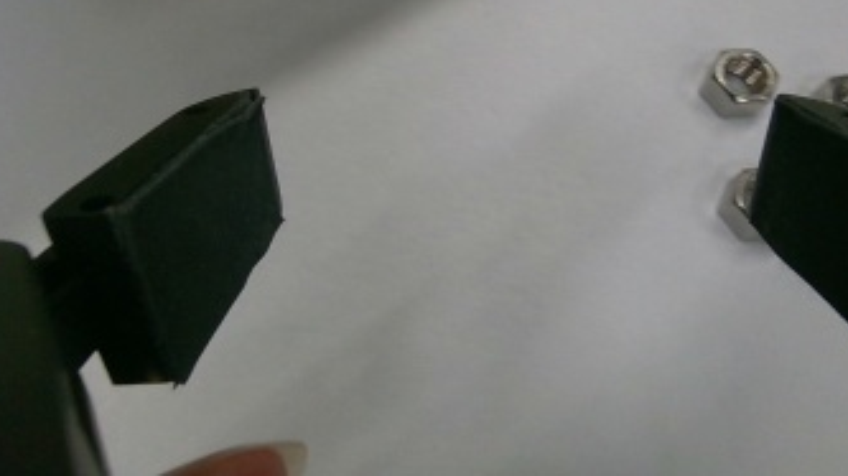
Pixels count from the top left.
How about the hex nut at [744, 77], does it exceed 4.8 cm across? no
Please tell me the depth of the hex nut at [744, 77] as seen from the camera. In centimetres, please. 18.7 cm
